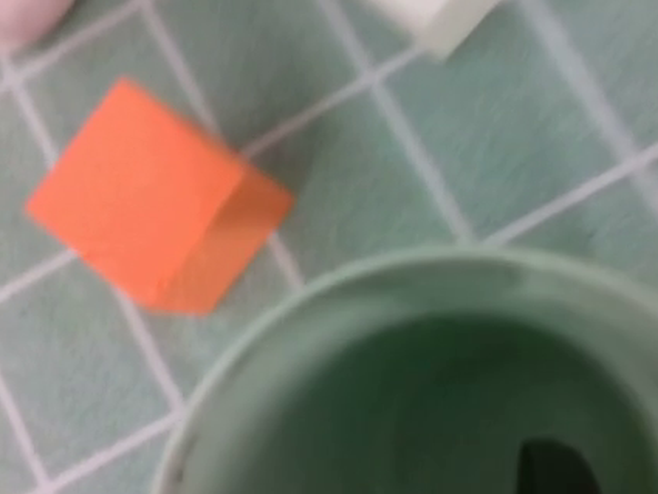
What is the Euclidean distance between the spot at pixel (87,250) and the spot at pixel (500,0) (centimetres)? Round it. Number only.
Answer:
12
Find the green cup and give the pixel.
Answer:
(370,452)
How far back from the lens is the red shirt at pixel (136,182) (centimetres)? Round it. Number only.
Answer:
no red shirt visible
